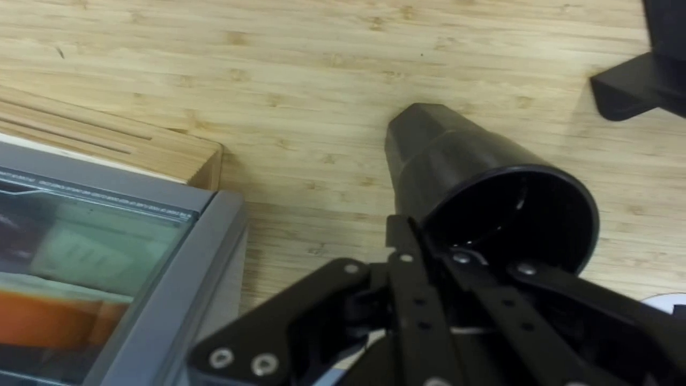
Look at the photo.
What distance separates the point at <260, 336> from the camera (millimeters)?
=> The camera is 91 mm from the point at <260, 336>.
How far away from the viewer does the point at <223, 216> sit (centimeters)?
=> Roughly 21.4 cm from the viewpoint.
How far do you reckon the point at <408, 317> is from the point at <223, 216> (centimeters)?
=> Roughly 14.7 cm in a straight line.
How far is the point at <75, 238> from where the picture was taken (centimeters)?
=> About 26.8 cm from the camera.
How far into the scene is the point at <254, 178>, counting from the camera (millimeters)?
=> The camera is 312 mm from the point at <254, 178>.
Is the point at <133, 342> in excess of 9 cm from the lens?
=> Yes.
